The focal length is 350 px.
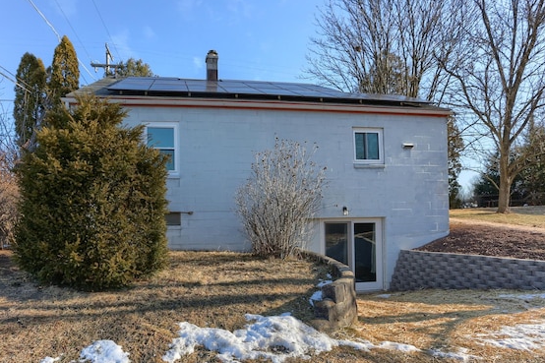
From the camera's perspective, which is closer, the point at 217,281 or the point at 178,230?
the point at 217,281

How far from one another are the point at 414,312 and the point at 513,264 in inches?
119

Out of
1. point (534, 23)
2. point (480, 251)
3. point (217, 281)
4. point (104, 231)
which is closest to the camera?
point (104, 231)

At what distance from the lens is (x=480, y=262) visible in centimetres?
715

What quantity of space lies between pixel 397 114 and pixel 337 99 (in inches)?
63.0

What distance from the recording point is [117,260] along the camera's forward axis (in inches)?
154

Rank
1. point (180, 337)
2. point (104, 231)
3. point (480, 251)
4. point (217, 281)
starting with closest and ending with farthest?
point (180, 337) < point (104, 231) < point (217, 281) < point (480, 251)

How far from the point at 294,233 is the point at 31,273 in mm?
3892

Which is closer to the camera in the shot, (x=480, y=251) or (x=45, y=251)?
(x=45, y=251)

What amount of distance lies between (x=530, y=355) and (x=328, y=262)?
278 cm

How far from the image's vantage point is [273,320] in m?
3.67

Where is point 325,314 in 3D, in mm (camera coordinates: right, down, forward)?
(578, 1464, 3827)

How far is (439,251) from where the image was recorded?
27.1 ft

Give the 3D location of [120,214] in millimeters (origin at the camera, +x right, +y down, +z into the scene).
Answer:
(-1763, 389, 4013)

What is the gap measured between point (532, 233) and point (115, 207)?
348 inches

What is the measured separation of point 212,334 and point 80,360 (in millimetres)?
1138

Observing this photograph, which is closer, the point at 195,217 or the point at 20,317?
the point at 20,317

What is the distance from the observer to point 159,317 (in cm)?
357

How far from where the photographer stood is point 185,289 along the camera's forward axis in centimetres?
424

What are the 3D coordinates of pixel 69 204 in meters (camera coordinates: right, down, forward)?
(-2.27, 0.25, 3.86)

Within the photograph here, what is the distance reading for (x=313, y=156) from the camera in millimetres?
8565

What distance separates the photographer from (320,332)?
363 cm

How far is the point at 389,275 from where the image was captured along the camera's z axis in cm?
886
